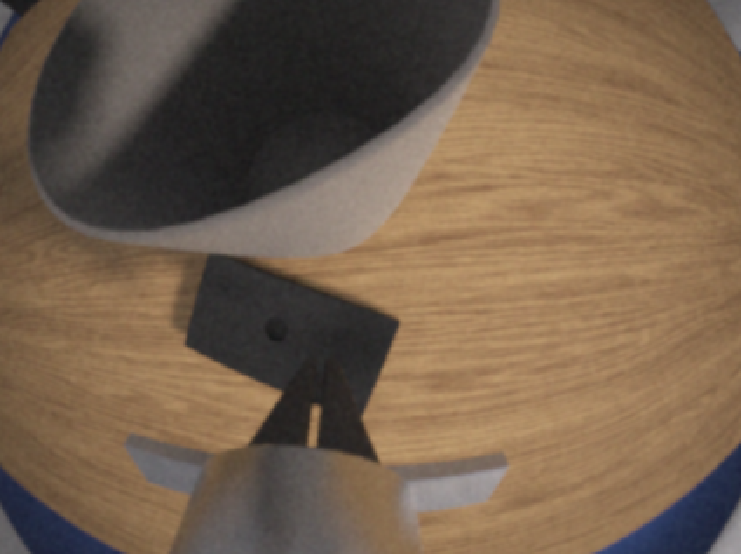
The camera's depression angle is 89 deg.
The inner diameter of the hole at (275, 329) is 1.4 cm.
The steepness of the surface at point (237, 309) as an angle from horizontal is 0 deg.
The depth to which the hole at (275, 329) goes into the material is 0.7 cm.
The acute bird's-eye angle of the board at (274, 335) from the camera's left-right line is 20 deg.
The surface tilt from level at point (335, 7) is 88 deg.
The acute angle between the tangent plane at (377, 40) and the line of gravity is 2 deg.
